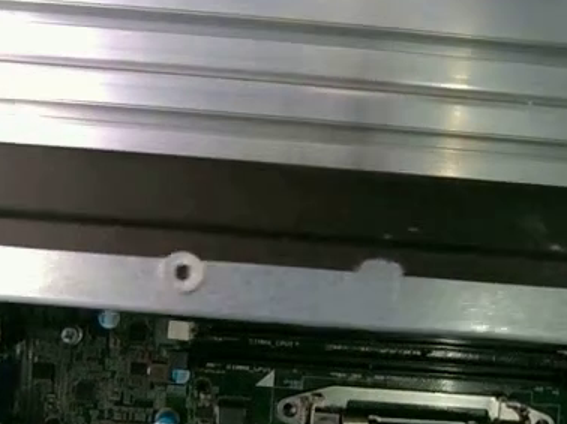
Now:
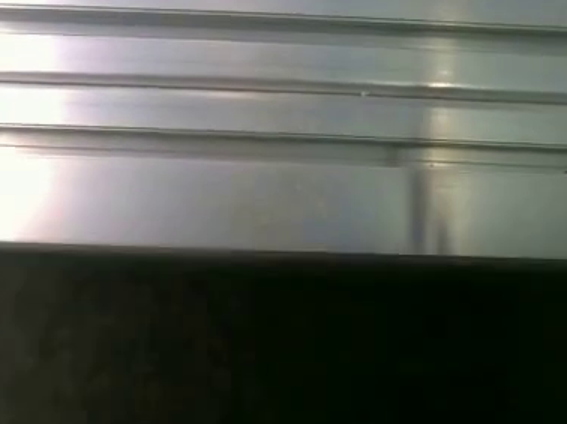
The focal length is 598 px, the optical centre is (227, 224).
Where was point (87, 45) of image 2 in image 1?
[303, 52]
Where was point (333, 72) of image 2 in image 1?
[498, 83]
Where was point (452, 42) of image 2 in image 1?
out of view
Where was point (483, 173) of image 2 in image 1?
out of view
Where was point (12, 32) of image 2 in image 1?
[241, 38]
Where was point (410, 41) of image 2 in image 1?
[559, 60]
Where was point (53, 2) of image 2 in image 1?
[277, 15]
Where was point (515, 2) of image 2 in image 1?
out of view
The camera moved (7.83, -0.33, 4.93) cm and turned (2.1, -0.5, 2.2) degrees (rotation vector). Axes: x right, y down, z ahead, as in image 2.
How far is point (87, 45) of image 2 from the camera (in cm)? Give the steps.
Same point in image 1: (303, 52)
Lens distortion: small
Without the rotation = (303, 52) rotated by (-2.1, 0.5, -2.2) degrees = (301, 72)
Shift in x = 301 - 87 = 214 px
Pixels from centre = 301 - 227 = 74 px
Depth = (focal length * move right - pixels from centre * move ahead) / shift = (598 * 7.83 - 74 * 4.93) / 214 = (4682.34 - 364.82) / 214 = 4317.52 / 214 = 20.2 cm
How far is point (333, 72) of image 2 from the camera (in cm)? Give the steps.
Same point in image 1: (498, 83)
Lens distortion: small
Without the rotation = (498, 83) rotated by (-2.1, 0.5, -2.2) degrees = (497, 95)
Shift in x = 497 - 333 = 164 px
Pixels from centre = 497 - 227 = 270 px
Depth = (focal length * move right - pixels from centre * move ahead) / shift = (598 * 7.83 - 270 * 4.93) / 164 = (4682.34 - 1331.1) / 164 = 3351.24 / 164 = 20.4 cm
